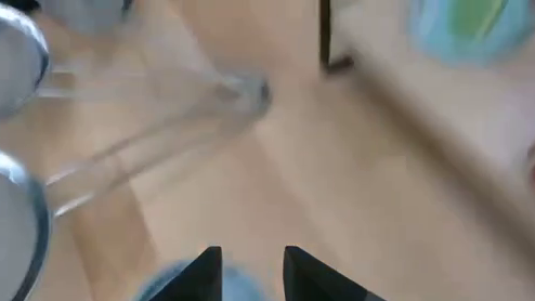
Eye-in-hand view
Up or down from the gripper's aim in the wrist cam: how far to the small teal can at (469,31), in cm? 7.4 cm up
Please say whether the small teal can at (469,31) lies to the right of the robot's hand. True or false? True
how far till the fingertips are even with the small teal can at (469,31)
In cm, please. Approximately 9.2 cm
